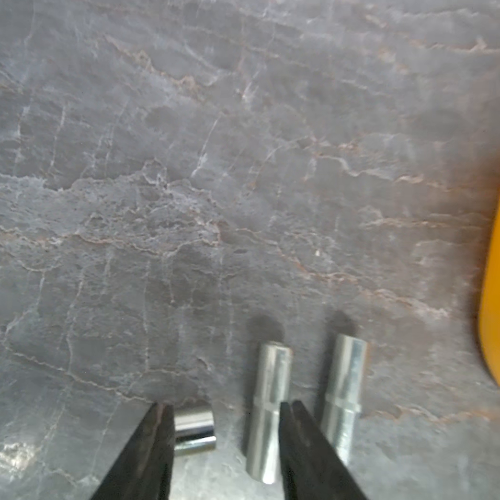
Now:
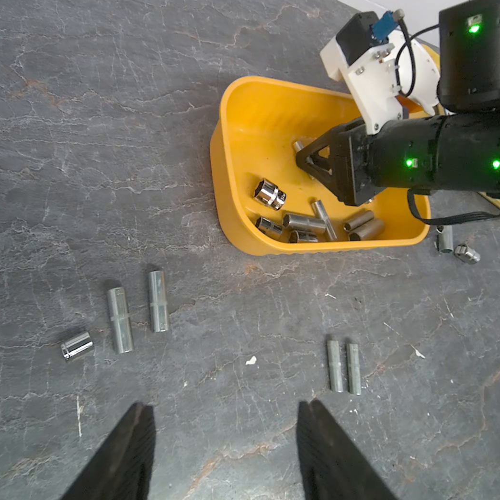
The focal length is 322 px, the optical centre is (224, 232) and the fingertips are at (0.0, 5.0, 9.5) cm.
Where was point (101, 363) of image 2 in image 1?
[216, 468]
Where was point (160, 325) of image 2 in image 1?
[345, 453]
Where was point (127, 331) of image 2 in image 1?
[276, 439]
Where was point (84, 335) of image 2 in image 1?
[203, 419]
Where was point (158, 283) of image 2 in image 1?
[354, 365]
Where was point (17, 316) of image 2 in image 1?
[108, 329]
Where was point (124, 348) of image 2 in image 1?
[265, 473]
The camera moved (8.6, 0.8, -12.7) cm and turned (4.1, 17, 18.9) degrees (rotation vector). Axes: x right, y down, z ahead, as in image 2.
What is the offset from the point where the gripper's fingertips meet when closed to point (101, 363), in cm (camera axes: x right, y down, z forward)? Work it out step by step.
Match in image 1: (216, 468)
Lens distortion: small
With the camera's turn undone = (216, 468) rotated by (-4.1, -17, -18.9) degrees = (205, 514)
Parallax in y = 514 - 363 = 151 px
Pixels from centre = 514 - 232 = 282 px
Depth = (focal length · move down - pixels from centre · move ahead) / parallax = (322 · 0.8 - 282 · (-12.7)) / 151 = (257.6 - (-3581.4)) / 151 = 3839 / 151 = 25.4 cm
Right of the camera ≈ -9.7 cm
Down from the camera ≈ 9.7 cm
From the fingertips = (right, down, depth) - fingertips = (-9.7, 9.7, 25.4) - (0.0, 5.0, 9.5) = (-9.7, 4.7, 15.9) cm
Would closing now pinch that exact spot? no
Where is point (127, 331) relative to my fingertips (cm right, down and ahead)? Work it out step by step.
Match in image 1: (276, 439)
Lens distortion: small
With the camera's turn undone = (276, 439) rotated by (-4.1, -17, -18.9) degrees = (251, 452)
Parallax in x = 251 - 127 = 124 px
Pixels from centre = 251 - 224 = 27 px
Depth = (focal length · move right - pixels from centre · move ahead) / parallax = (322 · 8.6 - 27 · (-12.7)) / 124 = (2769.2 - (-342.9)) / 124 = 3112.1 / 124 = 25.1 cm
Right of the camera ≈ -7.6 cm
Down from the camera ≈ 7.2 cm
From the fingertips = (right, down, depth) - fingertips = (-7.6, 7.2, 25.1) - (0.0, 5.0, 9.5) = (-7.6, 2.2, 15.6) cm
Would closing now pinch that exact spot? no
